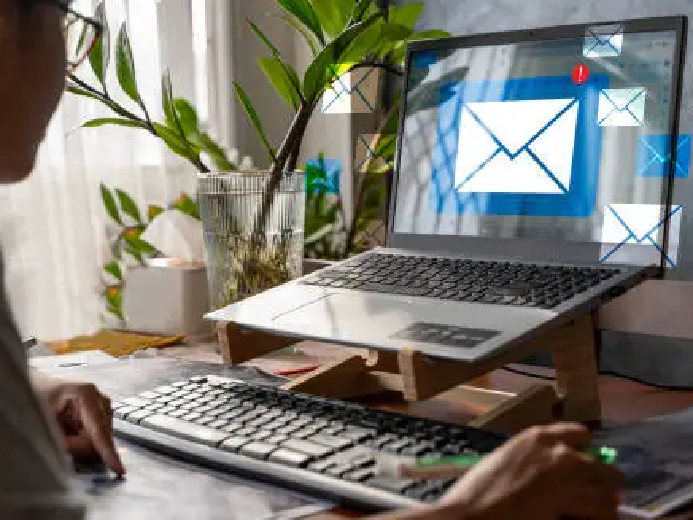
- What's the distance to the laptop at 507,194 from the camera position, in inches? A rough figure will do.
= 48
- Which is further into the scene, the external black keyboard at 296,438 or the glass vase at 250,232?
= glass vase
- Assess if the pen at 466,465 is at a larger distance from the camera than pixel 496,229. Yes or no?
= no
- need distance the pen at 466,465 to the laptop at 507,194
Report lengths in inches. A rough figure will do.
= 16
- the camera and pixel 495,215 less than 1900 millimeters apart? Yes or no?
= yes
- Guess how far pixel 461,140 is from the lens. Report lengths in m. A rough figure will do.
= 1.25
